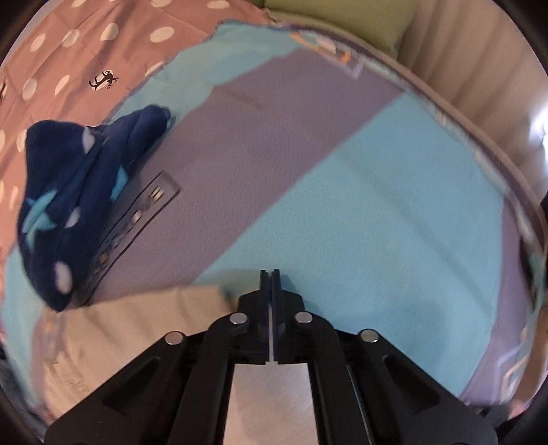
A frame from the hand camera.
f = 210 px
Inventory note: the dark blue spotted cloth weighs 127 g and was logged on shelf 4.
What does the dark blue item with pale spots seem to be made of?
Soft fabric
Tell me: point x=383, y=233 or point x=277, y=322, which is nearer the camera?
point x=277, y=322
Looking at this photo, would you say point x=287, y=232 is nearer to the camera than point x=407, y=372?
no
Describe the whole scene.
A black gripper reaches over a surface covered in blue and greyish-purple striped cloth. A beige piece of cloth lies under the gripper, and a dark blue cloth with pale spots is on the left. Dotted pinkish fabric fills the top left corner, and something olive green sits at the top.
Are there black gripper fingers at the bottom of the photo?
Yes, black gripper fingers can be seen along the bottom edge.
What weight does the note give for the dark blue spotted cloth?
127 g
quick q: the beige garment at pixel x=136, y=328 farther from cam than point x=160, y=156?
no
